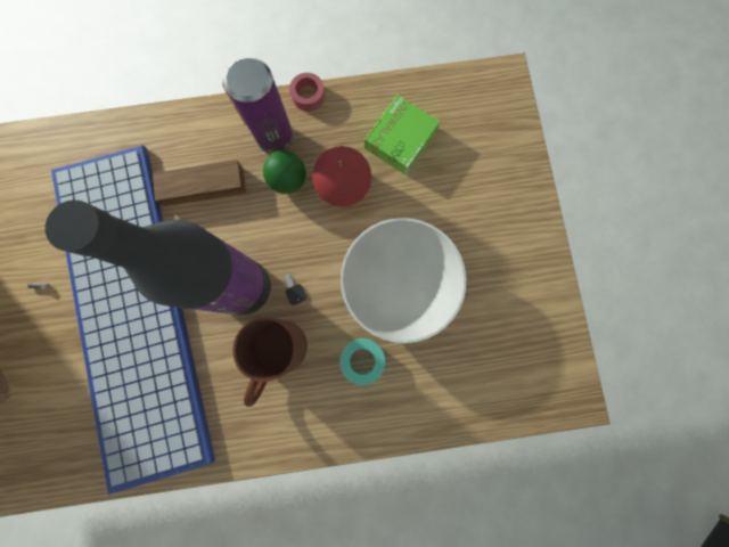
Query: Which of the keyboard near (132, 339) or the can near (259, 104) is the shorter distance from the camera?
Result: can
Query: I want to know how far the surface at (288, 99) is from the camera. [centimetres] Digits only.
Result: 55.2
Query: Find the distance between the block near (199, 182) and the camera. [centimetres] Digits only.
Result: 50.8
Query: depth from camera for the surface at (671, 496)
[centimetres] Digits only.
Result: 104.8
Query: From where the camera stands, is the surface at (63, 82) or the box near (401, 135) closer?
Result: box near (401, 135)
